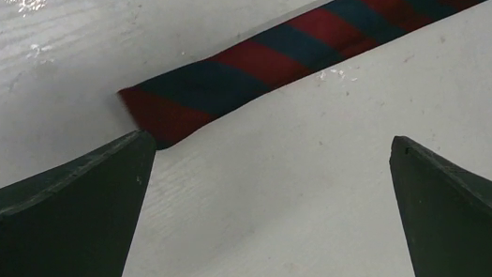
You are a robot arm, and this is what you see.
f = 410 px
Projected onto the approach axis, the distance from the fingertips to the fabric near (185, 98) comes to 6 centimetres.
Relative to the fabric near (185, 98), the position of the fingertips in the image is lower.
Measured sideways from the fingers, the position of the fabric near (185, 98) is 5 centimetres left.
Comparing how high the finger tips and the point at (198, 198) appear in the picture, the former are higher.
